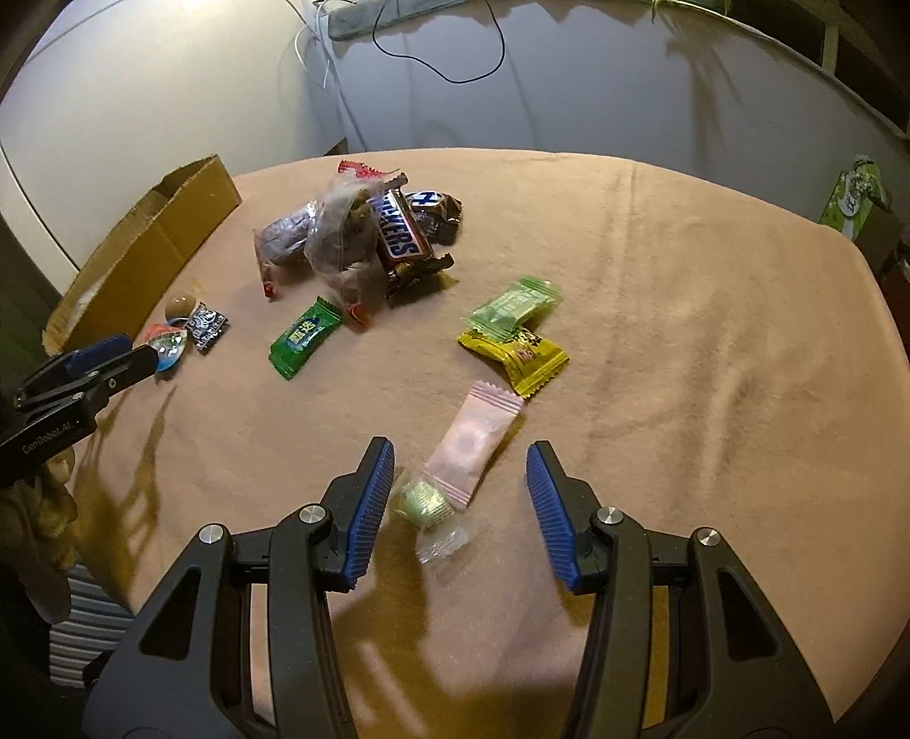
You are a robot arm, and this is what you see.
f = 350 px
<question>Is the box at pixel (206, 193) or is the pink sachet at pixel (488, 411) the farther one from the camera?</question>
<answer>the box</answer>
